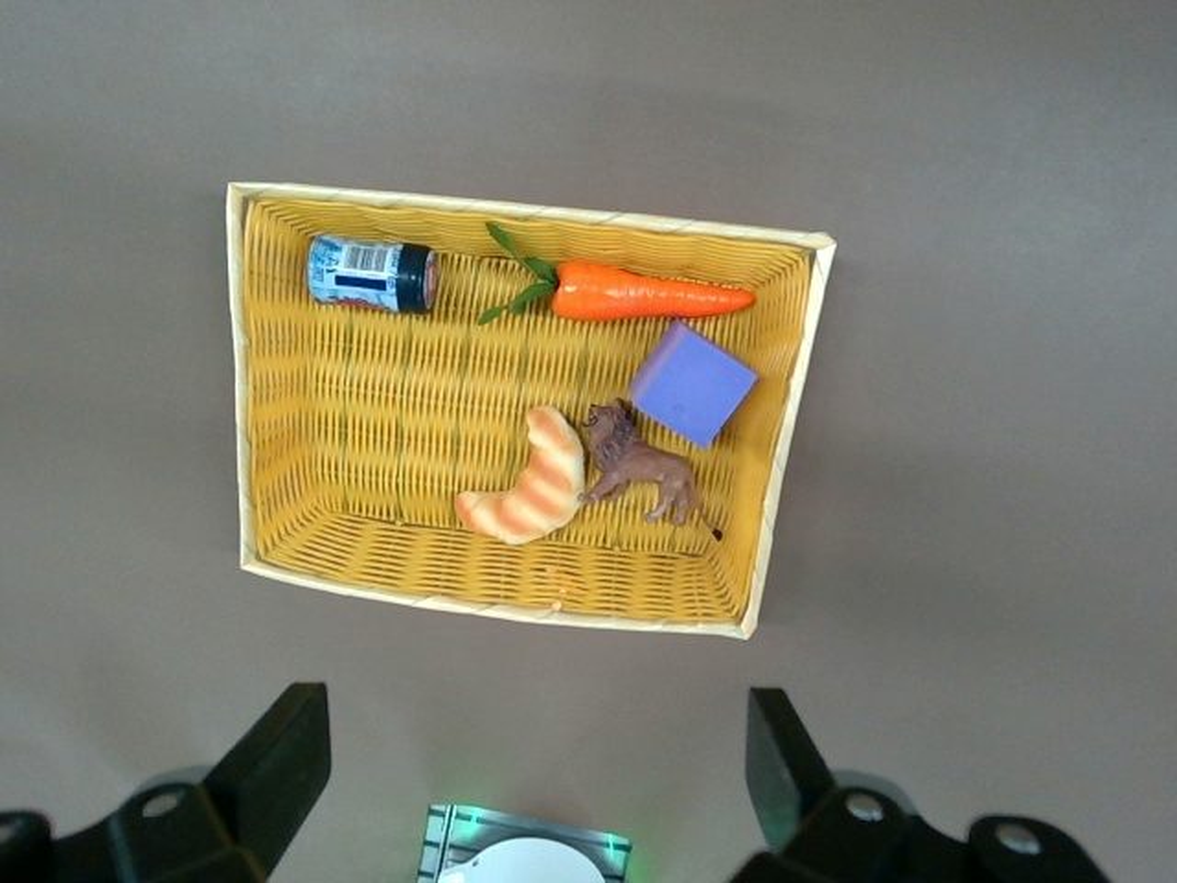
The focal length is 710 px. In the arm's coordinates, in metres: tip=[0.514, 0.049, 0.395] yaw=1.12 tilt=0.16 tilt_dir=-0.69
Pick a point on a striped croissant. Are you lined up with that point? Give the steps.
Striped croissant: at (541, 504)
Spot straight below the gripper: (592, 386)
Gap right in the picture ≈ -0.037 m
Gap up in the picture ≈ -0.081 m
Picture right, in the arm's axes = (cos(yaw), sin(yaw)) = (cos(1.12), sin(1.12)) = (0.436, 0.900)
Picture up, in the arm's axes = (-sin(yaw), cos(yaw)) = (-0.900, 0.436)
Move = gap right * picture right + gap up * picture up = -0.037 * (0.436, 0.900) + (-0.081) * (-0.900, 0.436) = (0.057, -0.069) m
New position = tip + move = (0.514, 0.049) + (0.057, -0.069) = (0.571, -0.020) m
Distance to move = sqrt(0.057^2 + (-0.069)^2) = 0.089 m
Lined up (within 0.02 m)? 0.089 >= 0.02, so no
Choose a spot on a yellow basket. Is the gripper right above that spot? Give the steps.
Yellow basket: at (374, 414)
Spot straight below the gripper: (592, 386)
Gap right in the picture ≈ -0.168 m
Gap up in the picture ≈ -0.022 m
Picture right, in the arm's axes = (cos(yaw), sin(yaw)) = (cos(1.12), sin(1.12)) = (0.436, 0.900)
Picture up, in the arm's axes = (-sin(yaw), cos(yaw)) = (-0.900, 0.436)
Move = gap right * picture right + gap up * picture up = -0.168 * (0.436, 0.900) + (-0.022) * (-0.900, 0.436) = (-0.053, -0.161) m
New position = tip + move = (0.514, 0.049) + (-0.053, -0.161) = (0.461, -0.112) m
Distance to move = sqrt((-0.053)^2 + (-0.161)^2) = 0.169 m
Lined up (within 0.02 m)? 0.169 >= 0.02, so no
